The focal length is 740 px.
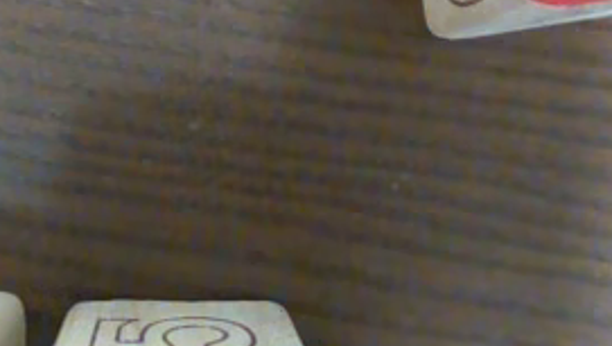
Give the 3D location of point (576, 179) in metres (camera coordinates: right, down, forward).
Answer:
(0.036, 0.001, 0.108)

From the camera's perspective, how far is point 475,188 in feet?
0.349

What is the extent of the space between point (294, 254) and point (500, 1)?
4.3cm

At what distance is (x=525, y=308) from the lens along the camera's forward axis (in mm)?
109

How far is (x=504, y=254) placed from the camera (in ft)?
0.354

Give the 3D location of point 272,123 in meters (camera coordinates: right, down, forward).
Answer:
(-0.005, -0.007, 0.102)

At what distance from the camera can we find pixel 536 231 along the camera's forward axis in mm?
108

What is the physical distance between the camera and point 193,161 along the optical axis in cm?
10.1

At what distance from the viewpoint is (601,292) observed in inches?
4.34

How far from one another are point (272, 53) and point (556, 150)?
4.1 centimetres

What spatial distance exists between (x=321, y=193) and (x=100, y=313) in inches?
1.35

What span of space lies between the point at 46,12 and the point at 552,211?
0.074 m

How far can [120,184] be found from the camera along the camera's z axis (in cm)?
9.9

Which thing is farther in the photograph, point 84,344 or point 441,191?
point 441,191

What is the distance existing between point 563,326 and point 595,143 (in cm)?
2.6

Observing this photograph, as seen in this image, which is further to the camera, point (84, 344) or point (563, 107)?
point (563, 107)

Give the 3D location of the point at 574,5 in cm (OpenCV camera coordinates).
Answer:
(2.4, -1.6, 7.5)

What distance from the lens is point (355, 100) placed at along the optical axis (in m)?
0.103

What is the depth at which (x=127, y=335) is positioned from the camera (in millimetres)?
86

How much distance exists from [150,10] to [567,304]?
2.78 inches
